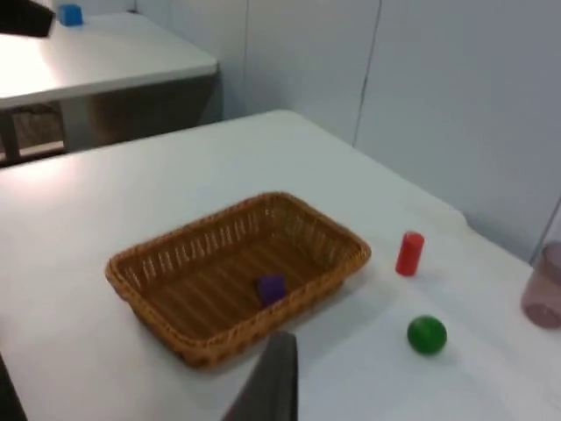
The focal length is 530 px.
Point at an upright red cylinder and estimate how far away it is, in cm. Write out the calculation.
Position in the image: (408, 254)
Edge pixels: (404, 275), (415, 232)
Apparent span = √((415 − 404)² + (275 − 232)²) = 44 px
Actual span ≈ 6.5 cm
Distance = focal length × actual span / apparent span = 530 × 6.5 / 44 = 78.3 cm
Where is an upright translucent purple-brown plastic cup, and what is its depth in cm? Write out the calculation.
Position in the image: (545, 289)
Edge pixels: (540, 254), (540, 326)
Apparent span = 326 − 254 = 72 px
Actual span ≈ 9.5 cm
Distance = focal length × actual span / apparent span = 530 × 9.5 / 72 = 69.9 cm
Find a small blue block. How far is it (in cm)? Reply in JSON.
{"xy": [70, 13], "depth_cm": 159.1}
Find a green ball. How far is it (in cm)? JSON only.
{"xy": [427, 335], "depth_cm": 61.0}
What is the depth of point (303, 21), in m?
1.110
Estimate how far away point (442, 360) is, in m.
0.623
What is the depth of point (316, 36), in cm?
109.3
